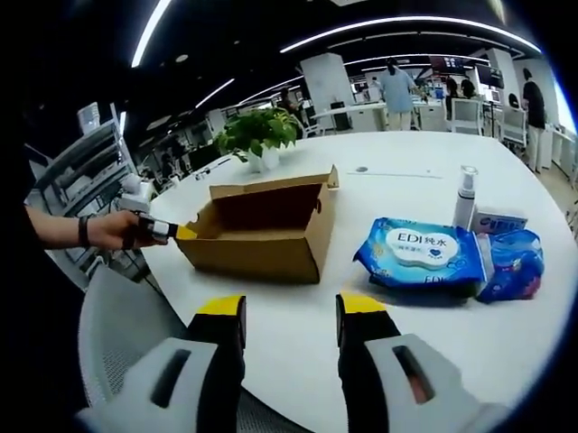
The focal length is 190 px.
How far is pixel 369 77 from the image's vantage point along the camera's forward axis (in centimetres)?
443.2

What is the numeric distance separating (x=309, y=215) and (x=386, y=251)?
0.658ft

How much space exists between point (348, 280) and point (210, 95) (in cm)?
623.3

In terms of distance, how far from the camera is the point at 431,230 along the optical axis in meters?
0.221

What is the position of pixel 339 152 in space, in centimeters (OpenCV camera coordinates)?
(20.9, -25.4, 75.9)

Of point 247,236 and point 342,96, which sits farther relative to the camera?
point 342,96

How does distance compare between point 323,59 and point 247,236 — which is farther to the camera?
point 323,59

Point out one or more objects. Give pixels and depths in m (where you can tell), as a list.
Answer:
- grey chair (118, 352)
- small spray bottle (464, 198)
- little carton (498, 219)
- box (263, 239)
- potted plant (257, 135): 0.715 m
- soft blue wet-wipe pack (420, 253): 0.195 m

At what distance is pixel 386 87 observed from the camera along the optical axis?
1.910 m

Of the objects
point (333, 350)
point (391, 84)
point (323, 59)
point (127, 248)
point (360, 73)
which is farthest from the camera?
point (360, 73)

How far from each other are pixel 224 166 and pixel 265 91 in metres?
5.131

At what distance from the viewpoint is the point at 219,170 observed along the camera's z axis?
48.11 inches

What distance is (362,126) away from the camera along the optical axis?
2803 mm

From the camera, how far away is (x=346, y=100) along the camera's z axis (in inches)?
182.91

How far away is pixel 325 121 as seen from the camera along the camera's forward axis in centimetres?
401.4

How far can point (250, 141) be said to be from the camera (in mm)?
721

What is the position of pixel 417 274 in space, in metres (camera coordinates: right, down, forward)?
(0.148, 0.071, 0.176)

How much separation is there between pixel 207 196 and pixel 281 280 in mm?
667
